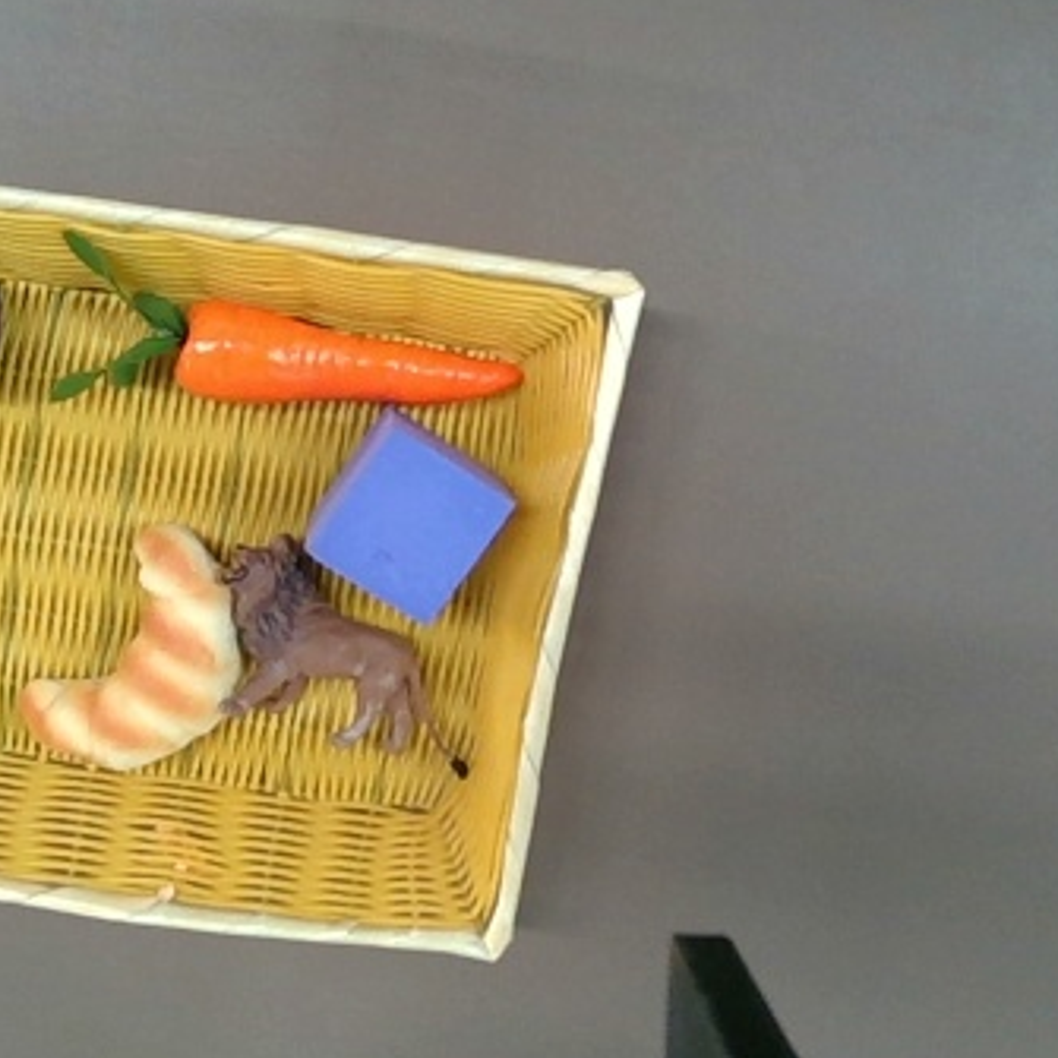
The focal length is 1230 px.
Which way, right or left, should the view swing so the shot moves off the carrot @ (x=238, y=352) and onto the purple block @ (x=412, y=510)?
right
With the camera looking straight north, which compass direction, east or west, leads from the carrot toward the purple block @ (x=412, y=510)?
east
